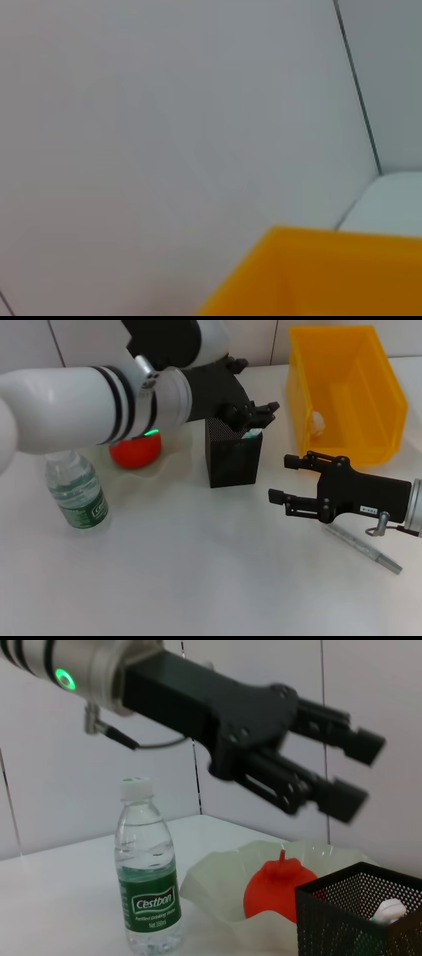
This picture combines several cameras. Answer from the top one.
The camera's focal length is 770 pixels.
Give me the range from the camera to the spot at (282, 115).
62.3 centimetres

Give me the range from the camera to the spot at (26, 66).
43.2 centimetres

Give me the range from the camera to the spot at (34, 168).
43.6 centimetres

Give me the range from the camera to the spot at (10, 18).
42.4 centimetres

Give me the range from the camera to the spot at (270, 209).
61.0 centimetres

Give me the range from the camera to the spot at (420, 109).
69.4 centimetres

